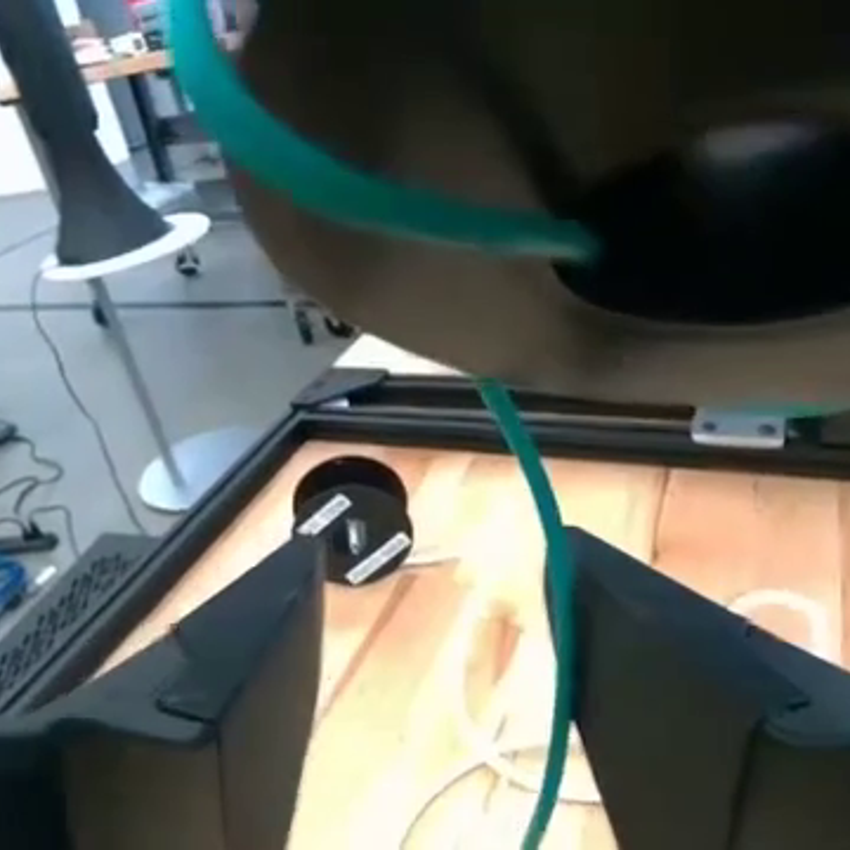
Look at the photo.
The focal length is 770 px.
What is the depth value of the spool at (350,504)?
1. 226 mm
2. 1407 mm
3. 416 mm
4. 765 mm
3. 416 mm
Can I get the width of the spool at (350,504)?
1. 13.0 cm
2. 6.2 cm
2. 6.2 cm
